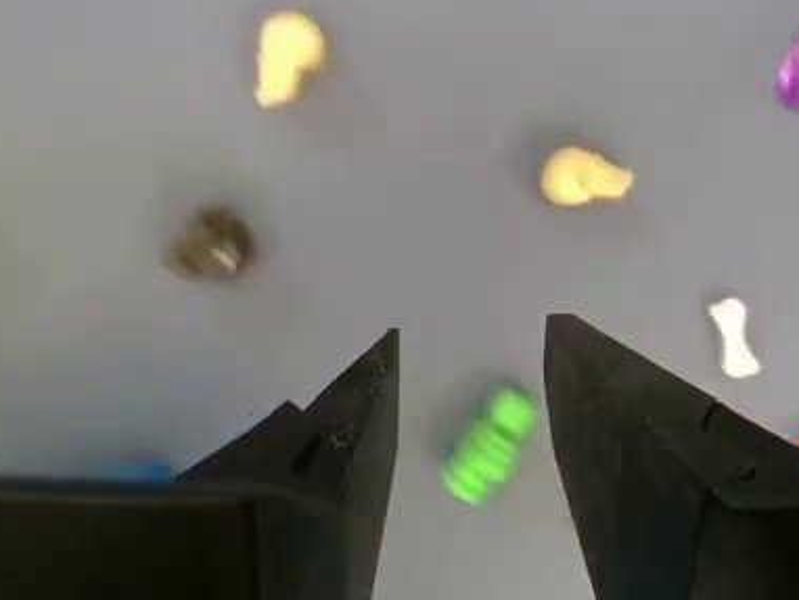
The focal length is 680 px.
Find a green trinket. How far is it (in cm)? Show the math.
Position in the image: (490, 444)
Edge pixels: (462, 501), (519, 387)
Size in the image = sqrt((519 - 462)**2 + (501 - 387)**2) = 127 px
Actual size ~ 3.8 cm
Distance = focal length * actual size / size in the image = 680 * 3.8 / 127 = 20.3 cm
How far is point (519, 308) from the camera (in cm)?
20.5
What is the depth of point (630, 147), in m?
0.197
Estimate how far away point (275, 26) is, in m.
0.172
